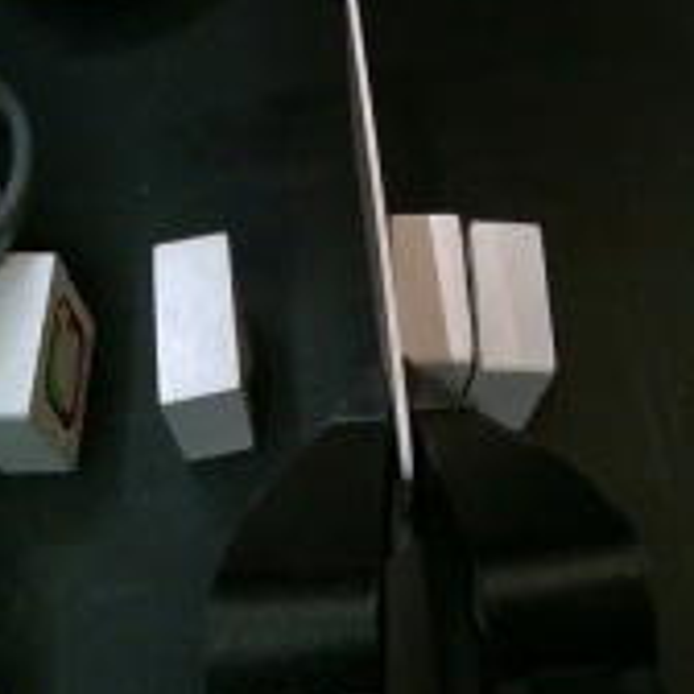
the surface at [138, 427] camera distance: 17.3 cm
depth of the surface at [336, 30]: 22.2 cm
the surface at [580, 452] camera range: 17.4 cm
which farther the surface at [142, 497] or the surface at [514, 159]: The surface at [514, 159]
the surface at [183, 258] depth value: 15.6 cm
